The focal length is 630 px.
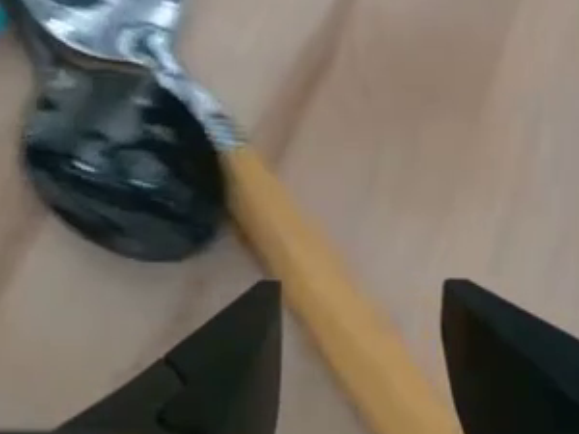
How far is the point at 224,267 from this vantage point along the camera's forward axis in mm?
158

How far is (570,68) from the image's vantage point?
190 mm

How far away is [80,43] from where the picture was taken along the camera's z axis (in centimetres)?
15.5

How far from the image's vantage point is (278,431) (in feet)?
0.495

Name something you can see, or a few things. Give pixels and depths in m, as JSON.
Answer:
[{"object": "black bowl", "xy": [124, 178], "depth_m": 0.137}, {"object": "orange-handled spoon", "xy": [257, 240], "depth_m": 0.156}]

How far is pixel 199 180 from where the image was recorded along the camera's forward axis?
0.139 m

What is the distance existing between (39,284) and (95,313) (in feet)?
0.049

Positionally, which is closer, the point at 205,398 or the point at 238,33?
the point at 205,398

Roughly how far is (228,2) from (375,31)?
43 mm

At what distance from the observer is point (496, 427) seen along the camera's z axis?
84 mm

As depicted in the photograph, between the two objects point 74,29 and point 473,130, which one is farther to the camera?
point 473,130

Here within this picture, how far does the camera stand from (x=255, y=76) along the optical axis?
0.171 metres

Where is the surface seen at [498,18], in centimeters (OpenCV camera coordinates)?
(6.5, -6.1, 19.0)

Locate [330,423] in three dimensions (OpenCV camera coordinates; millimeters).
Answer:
(10, 50, 153)

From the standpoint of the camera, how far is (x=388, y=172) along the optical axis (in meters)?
0.171

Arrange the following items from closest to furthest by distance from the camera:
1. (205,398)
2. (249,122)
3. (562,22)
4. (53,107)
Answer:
(205,398) → (53,107) → (249,122) → (562,22)

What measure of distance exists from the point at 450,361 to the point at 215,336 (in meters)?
0.042
